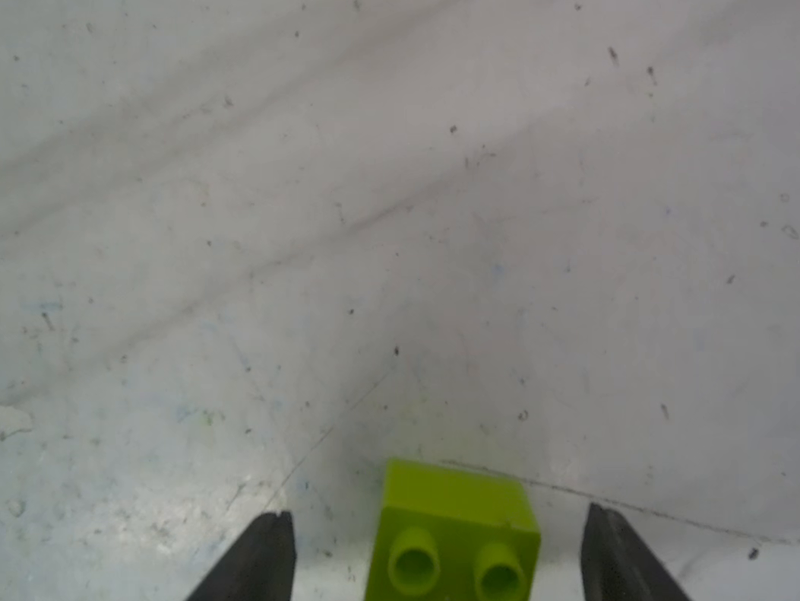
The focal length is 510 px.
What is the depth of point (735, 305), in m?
0.116
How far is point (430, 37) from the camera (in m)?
0.111
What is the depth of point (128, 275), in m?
0.112
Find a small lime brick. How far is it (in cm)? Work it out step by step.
Position in the image: (449, 575)
Edges: (370, 566), (530, 595)
Span in the image = √((530 − 370)² + (595 − 566)²) = 163 px
True span ≈ 3.1 cm
Depth = focal length × true span ÷ span in the image = 510 × 3.1 ÷ 163 = 9.7 cm
